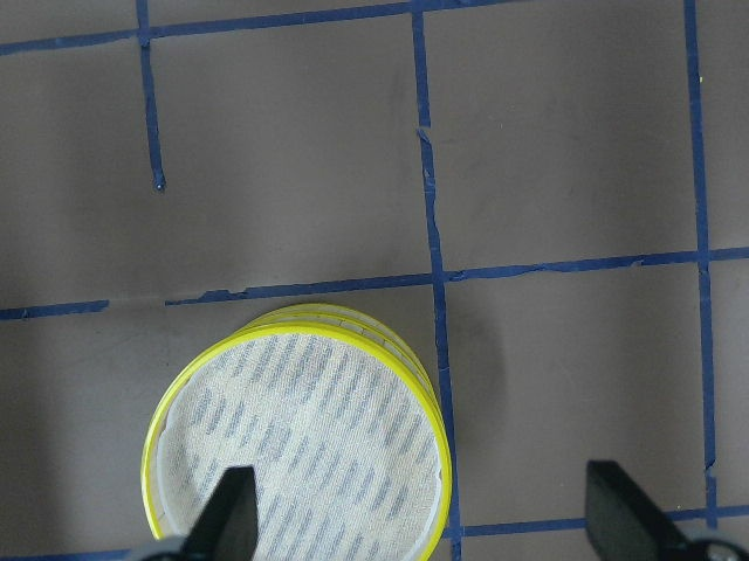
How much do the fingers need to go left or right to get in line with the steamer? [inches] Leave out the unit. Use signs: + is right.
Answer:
-2.8
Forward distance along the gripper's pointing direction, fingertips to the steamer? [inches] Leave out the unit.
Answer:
9.7
